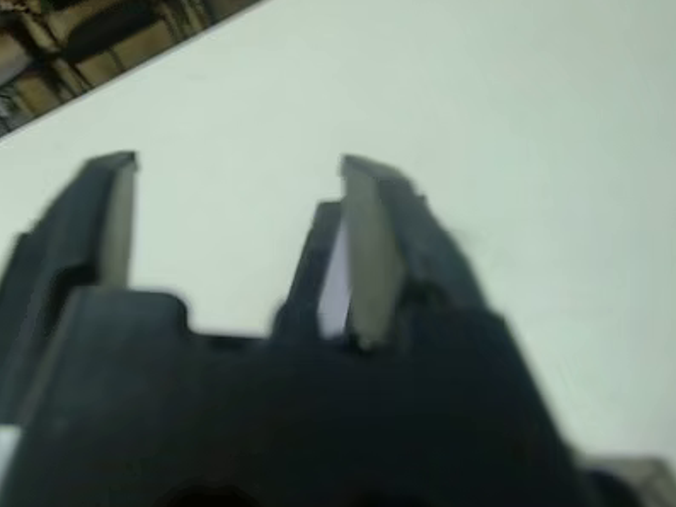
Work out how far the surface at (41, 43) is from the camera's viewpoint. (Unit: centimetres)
Looks like 200.3 cm.
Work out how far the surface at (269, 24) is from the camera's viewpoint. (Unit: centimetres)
Looks like 50.2 cm.
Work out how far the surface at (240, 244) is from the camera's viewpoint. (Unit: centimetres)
Looks like 29.2 cm.
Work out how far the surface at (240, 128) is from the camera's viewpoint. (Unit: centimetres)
Looks like 38.1 cm.
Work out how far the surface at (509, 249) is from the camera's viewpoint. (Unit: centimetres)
Looks like 23.7 cm.
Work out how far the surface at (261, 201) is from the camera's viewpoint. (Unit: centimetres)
Looks like 31.3 cm.
